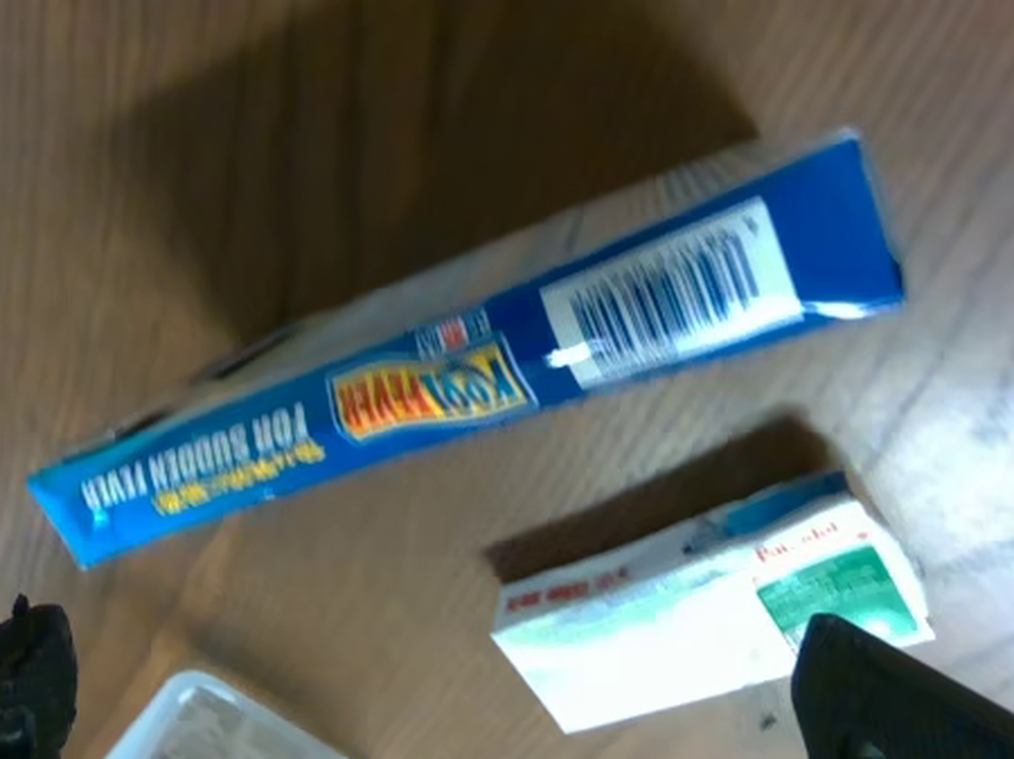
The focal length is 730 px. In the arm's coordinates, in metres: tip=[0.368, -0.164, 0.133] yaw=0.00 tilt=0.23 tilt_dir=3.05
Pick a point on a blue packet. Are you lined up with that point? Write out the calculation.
Blue packet: at (762, 266)
Going straight down, the gripper lands at: (542, 335)
Error right in the image ≈ 0.039 m
Error up in the image ≈ 0.047 m
Image right, in the arm's axes = (cos(yaw), sin(yaw)) = (cos(0.00), sin(0.00)) = (1.000, 0.000)
Image up, in the arm's axes = (-sin(yaw), cos(yaw)) = (0.000, 1.000)
Move = error right · image right + error up · image up = 0.039 · (1.000, 0.000) + 0.047 · (0.000, 1.000) = (0.039, 0.047) m
Target = tip + move = (0.368, -0.164) + (0.039, 0.047) = (0.407, -0.117) m
Distance to move = √(0.039² + 0.047²) = 0.061 m
Lined up (within 0.02 m)? 0.061 ≥ 0.02, so no
